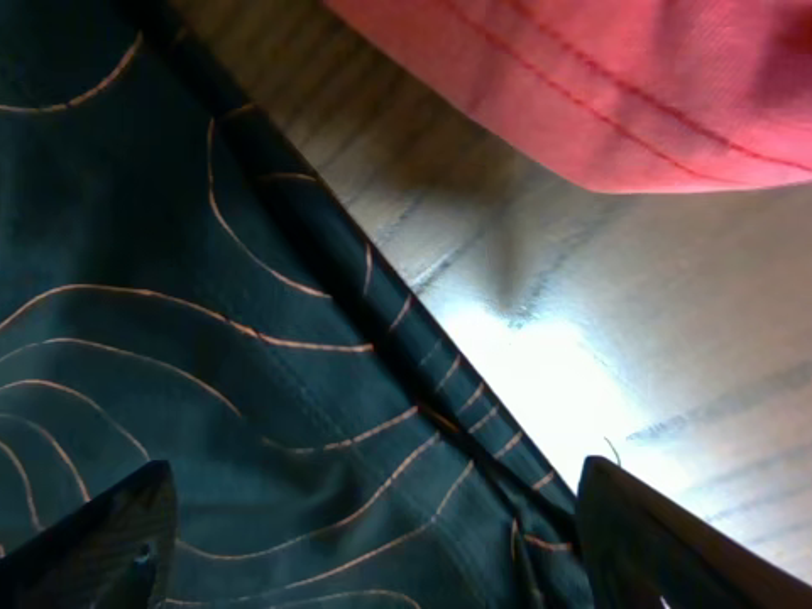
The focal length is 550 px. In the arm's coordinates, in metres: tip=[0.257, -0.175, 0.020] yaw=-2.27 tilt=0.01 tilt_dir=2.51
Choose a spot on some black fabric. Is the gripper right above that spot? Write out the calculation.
Black fabric: at (124, 301)
Going straight down, the gripper lands at: (372, 393)
Offset right in the image ≈ -0.053 m
Offset up in the image ≈ 0.022 m
Image right, in the arm's axes = (cos(yaw), sin(yaw)) = (cos(-2.27), sin(-2.27)) = (-0.644, -0.765)
Image up, in the arm's axes = (-sin(yaw), cos(yaw)) = (0.765, -0.644)
Move = offset right * image right + offset up * image up = -0.053 * (-0.644, -0.765) + 0.022 * (0.765, -0.644) = (0.051, 0.026) m
Target = tip + move = (0.257, -0.175) + (0.051, 0.026) = (0.308, -0.149) m
Length of the move = sqrt(0.051^2 + 0.026^2) = 0.057 m
Lined up (within 0.02 m)? 0.057 >= 0.02, so no
